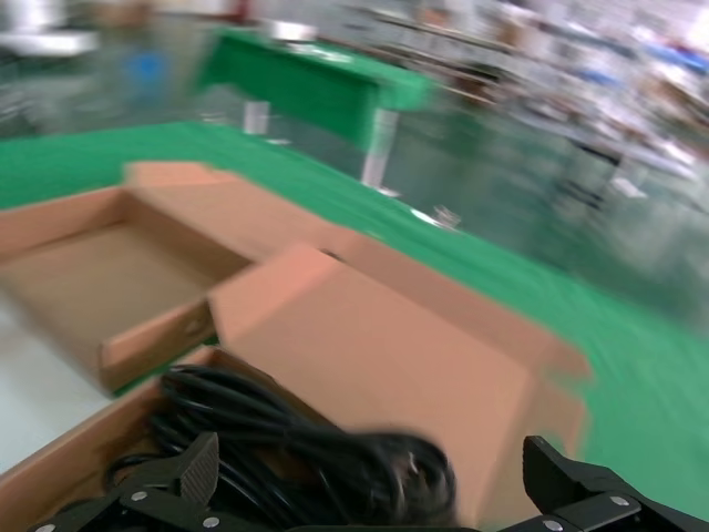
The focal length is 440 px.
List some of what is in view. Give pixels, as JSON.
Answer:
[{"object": "cords", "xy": [288, 438]}]

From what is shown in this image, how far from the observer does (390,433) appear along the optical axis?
29.5cm

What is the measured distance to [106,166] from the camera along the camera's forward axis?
712mm

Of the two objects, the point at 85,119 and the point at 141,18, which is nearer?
the point at 85,119

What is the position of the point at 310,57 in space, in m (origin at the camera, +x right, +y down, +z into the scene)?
(-0.242, -1.111, 2.267)

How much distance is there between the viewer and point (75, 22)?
4.488 metres

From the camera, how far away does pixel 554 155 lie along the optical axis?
4060 mm

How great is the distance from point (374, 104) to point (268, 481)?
1.994 metres

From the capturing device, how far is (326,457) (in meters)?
0.294

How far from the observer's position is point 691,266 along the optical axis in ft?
8.320

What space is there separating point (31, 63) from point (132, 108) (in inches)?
47.95

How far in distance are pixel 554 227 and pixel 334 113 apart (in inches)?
60.04

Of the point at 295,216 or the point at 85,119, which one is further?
the point at 85,119

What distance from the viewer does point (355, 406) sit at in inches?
13.30

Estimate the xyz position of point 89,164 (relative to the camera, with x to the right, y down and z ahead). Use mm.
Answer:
(-439, -171, 706)

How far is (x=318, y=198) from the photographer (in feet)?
2.529

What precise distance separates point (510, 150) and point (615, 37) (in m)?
1.559

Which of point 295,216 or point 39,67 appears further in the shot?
point 39,67
